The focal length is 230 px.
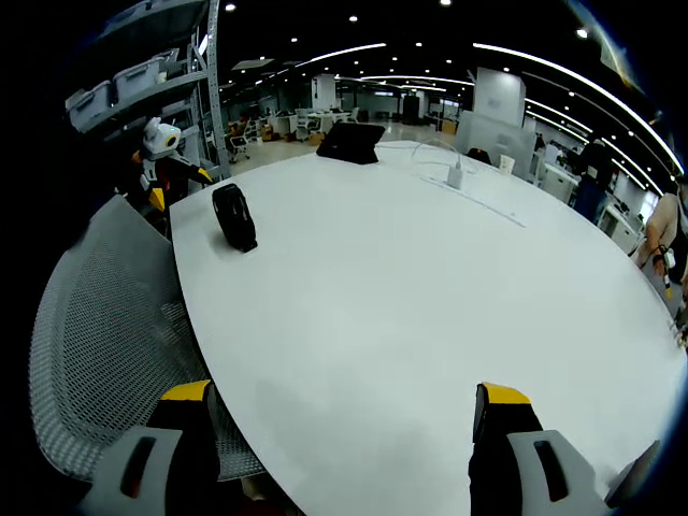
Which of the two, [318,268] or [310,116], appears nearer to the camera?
[318,268]

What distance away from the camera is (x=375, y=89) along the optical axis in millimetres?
4513

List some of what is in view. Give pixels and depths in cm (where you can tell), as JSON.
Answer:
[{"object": "tape measure", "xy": [234, 217], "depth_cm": 30.4}, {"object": "mesh chair", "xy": [106, 356]}]

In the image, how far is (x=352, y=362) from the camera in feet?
0.633

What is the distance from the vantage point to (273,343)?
20.6 centimetres

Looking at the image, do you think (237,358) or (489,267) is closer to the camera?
(237,358)

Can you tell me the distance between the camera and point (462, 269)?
284mm

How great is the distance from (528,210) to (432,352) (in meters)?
0.553

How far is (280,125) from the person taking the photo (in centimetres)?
384.5

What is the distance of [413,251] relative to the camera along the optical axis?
1.021ft

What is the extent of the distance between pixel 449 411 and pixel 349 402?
0.088 metres

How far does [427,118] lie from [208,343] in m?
6.286

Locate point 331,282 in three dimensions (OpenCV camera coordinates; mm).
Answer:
(-17, 12, 266)

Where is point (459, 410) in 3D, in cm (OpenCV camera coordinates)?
(9.8, 12.0, 15.3)

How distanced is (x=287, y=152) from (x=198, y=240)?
145.25 inches

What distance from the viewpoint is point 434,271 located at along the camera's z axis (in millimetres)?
281

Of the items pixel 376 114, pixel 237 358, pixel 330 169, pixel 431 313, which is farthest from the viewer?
pixel 376 114

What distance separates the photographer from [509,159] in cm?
64.7
